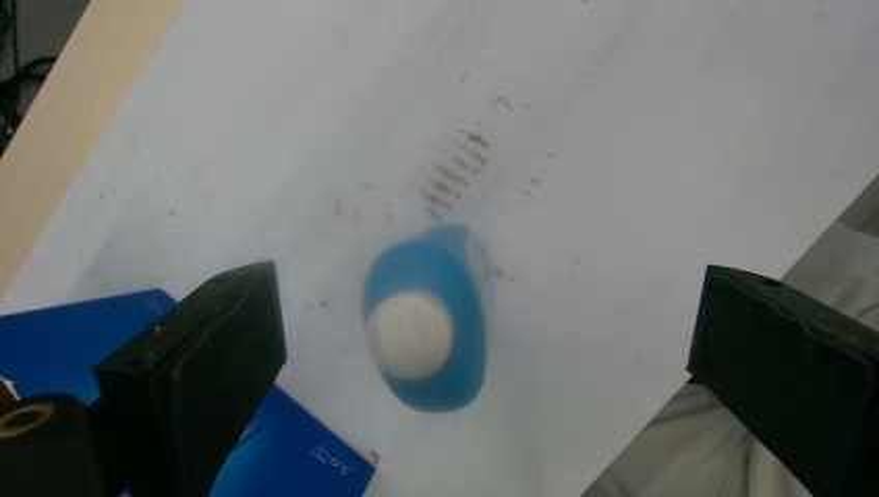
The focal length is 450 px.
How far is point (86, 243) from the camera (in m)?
0.40
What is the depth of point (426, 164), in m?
0.35
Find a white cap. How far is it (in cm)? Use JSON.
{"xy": [411, 328], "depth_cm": 16.2}
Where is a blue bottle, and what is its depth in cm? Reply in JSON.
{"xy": [426, 297], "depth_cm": 17.3}
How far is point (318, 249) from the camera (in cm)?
36.9
